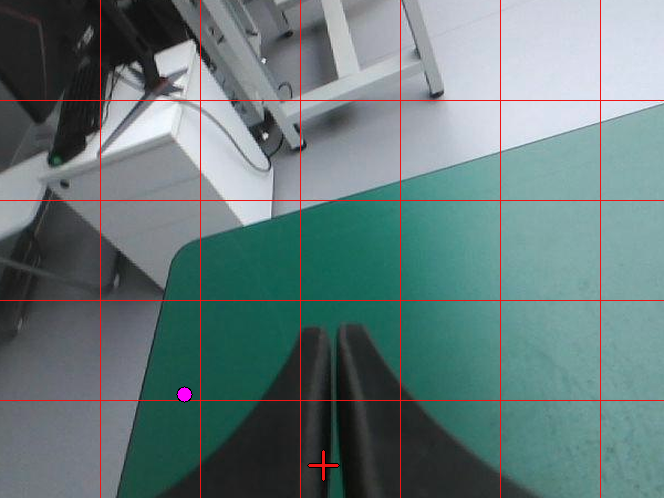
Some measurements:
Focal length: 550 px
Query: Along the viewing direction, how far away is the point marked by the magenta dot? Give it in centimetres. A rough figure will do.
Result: Its depth is about 54 cm.
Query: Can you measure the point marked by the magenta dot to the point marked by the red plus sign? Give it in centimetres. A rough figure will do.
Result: That's roughly 49 cm.
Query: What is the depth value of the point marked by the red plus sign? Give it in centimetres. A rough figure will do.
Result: Looks like 8 cm.
